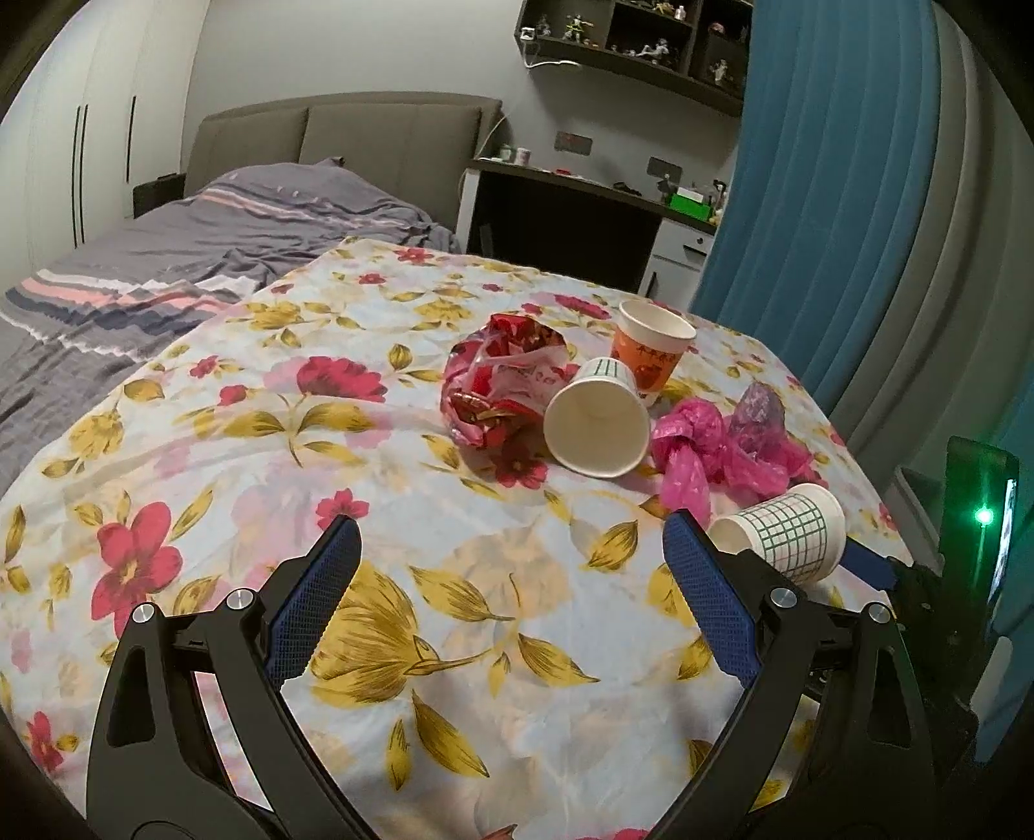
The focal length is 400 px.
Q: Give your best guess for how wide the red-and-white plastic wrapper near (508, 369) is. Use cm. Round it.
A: 7 cm
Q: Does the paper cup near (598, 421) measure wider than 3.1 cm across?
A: yes
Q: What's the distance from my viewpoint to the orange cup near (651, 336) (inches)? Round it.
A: 12 in
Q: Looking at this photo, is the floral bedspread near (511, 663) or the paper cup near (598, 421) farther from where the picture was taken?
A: the paper cup
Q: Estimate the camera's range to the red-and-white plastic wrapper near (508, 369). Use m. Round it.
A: 0.24 m
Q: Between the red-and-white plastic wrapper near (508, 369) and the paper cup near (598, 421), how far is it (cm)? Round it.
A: 7 cm
